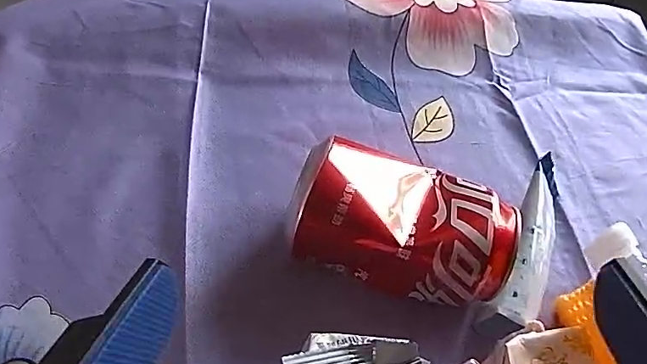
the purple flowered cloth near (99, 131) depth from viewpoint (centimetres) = 28.6
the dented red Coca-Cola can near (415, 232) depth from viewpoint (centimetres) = 23.8
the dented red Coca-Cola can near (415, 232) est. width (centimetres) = 6.6
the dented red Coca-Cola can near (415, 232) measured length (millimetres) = 109
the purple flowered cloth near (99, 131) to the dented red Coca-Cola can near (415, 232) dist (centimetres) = 20.0
